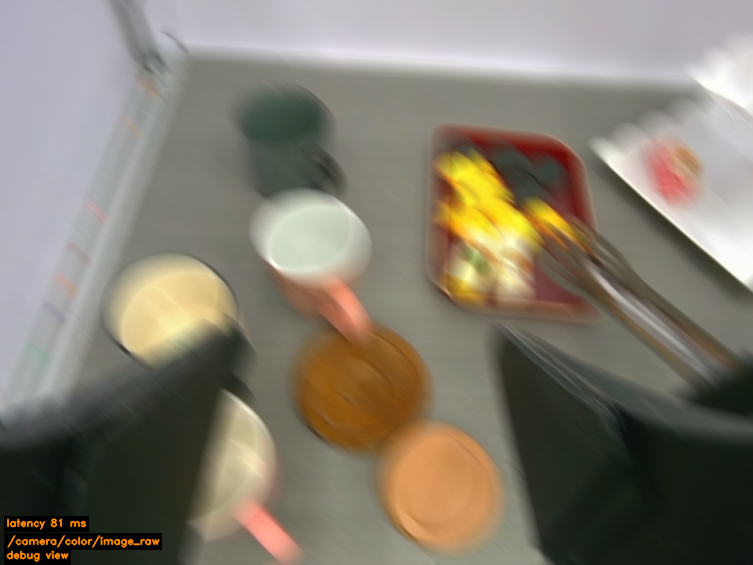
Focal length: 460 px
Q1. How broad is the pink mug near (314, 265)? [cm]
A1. 6.8

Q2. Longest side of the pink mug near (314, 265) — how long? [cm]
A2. 11.0

